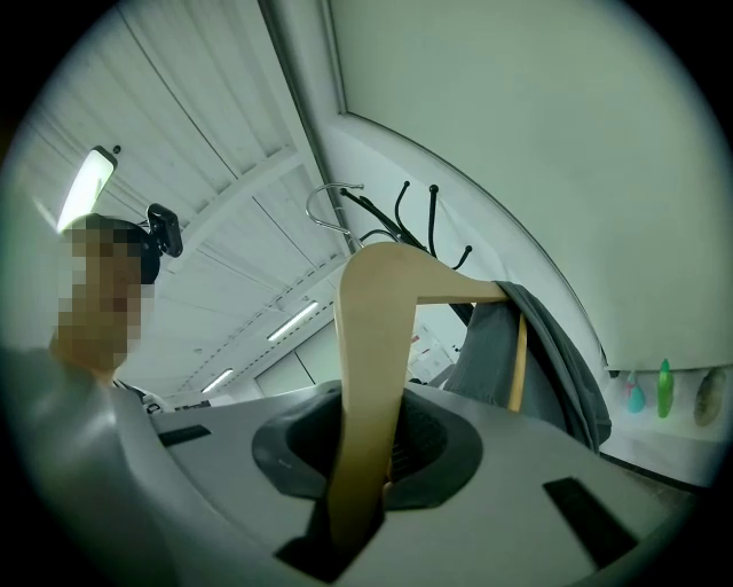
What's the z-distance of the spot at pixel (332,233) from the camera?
About 2.39 meters.
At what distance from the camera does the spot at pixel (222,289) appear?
About 1.82 meters.
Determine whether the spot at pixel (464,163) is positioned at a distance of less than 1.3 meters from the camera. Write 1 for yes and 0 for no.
1
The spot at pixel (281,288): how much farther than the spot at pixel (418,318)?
About 0.59 meters.
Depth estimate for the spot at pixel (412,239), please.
About 0.51 meters.
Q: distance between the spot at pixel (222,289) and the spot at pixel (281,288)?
About 0.94 meters.
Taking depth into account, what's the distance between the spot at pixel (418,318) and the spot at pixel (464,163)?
About 1.75 meters.
